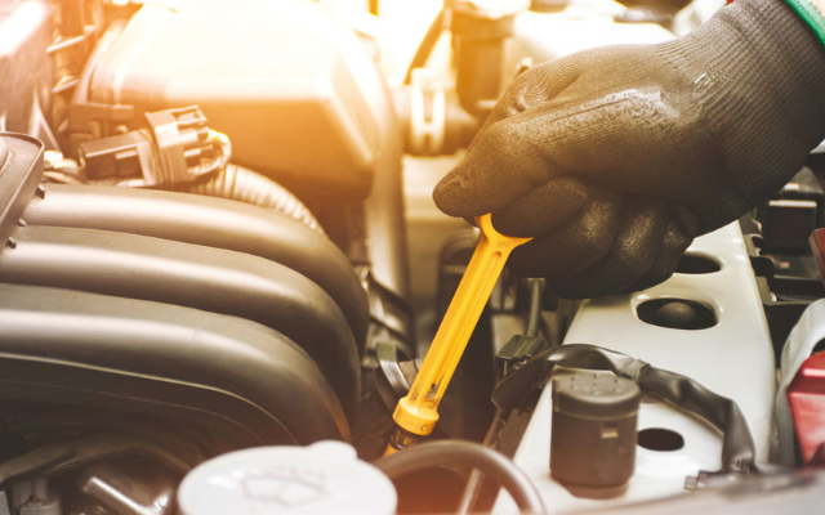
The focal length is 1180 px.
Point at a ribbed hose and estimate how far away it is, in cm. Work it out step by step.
Pixel: (250, 192)
Edges: (165, 187), (320, 224)
Size in the image = sqrt((320 - 165)**2 + (224 - 187)**2) = 159 px
True size ~ 9.0 cm
Depth = focal length * true size / size in the image = 1180 * 9.0 / 159 = 66.8 cm
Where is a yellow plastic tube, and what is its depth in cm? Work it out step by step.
Pixel: (455, 330)
Edges: (409, 430), (499, 234)
Size in the image = sqrt((499 - 409)**2 + (430 - 234)**2) = 216 px
True size ~ 9.7 cm
Depth = focal length * true size / size in the image = 1180 * 9.7 / 216 = 53.0 cm
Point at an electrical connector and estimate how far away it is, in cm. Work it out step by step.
Pixel: (159, 151)
Edges: (81, 161), (228, 140)
Size in the image = sqrt((228 - 81)**2 + (161 - 140)**2) = 148 px
True size ~ 8.0 cm
Depth = focal length * true size / size in the image = 1180 * 8.0 / 148 = 63.8 cm
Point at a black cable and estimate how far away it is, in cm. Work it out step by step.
Pixel: (650, 383)
Edges: (524, 365), (748, 429)
Size in the image = sqrt((748 - 524)**2 + (429 - 365)**2) = 233 px
True size ~ 9.4 cm
Depth = focal length * true size / size in the image = 1180 * 9.4 / 233 = 47.6 cm
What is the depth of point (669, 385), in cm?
47.4
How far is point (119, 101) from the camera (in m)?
0.663
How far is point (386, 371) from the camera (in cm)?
56.5
